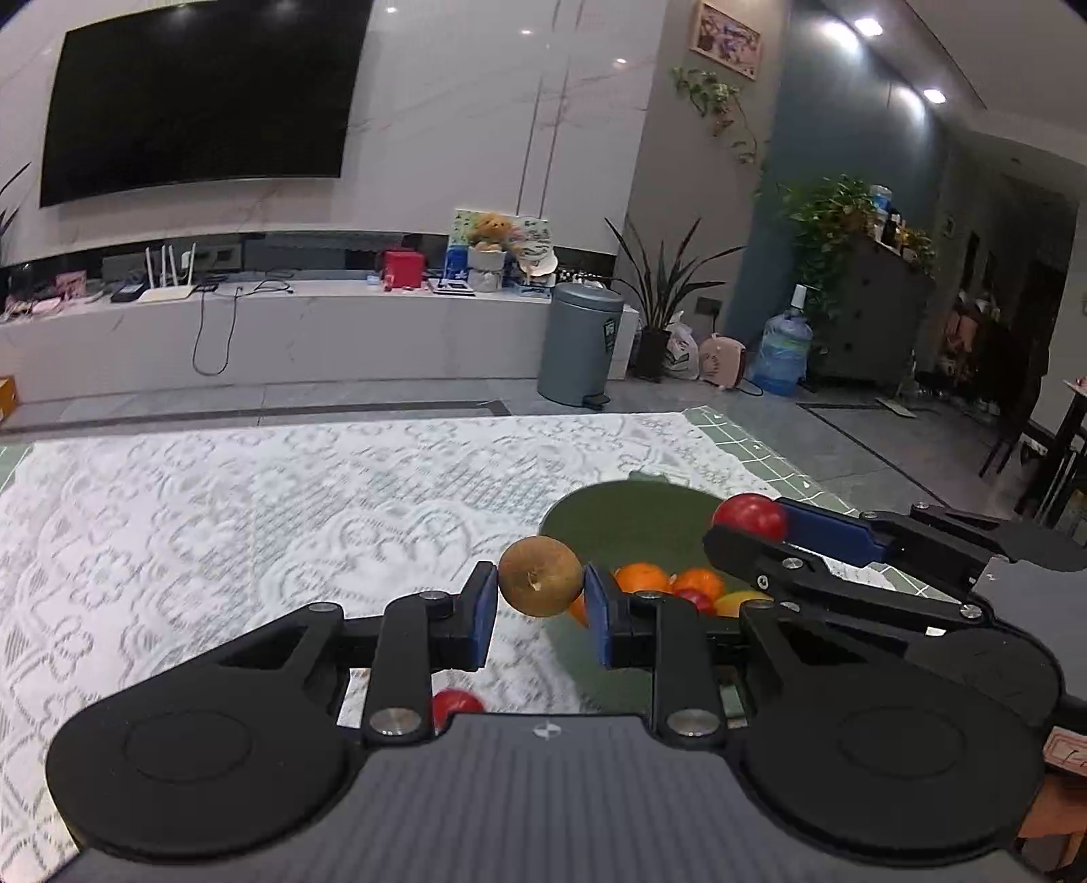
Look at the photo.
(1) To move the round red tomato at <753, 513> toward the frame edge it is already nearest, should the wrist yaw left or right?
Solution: left
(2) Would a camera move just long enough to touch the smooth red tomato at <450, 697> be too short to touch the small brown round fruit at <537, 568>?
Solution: no
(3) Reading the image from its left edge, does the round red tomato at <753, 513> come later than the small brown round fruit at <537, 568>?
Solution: yes
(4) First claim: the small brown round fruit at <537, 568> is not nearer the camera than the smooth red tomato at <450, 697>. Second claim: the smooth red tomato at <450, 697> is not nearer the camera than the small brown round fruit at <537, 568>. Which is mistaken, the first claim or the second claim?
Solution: the first claim
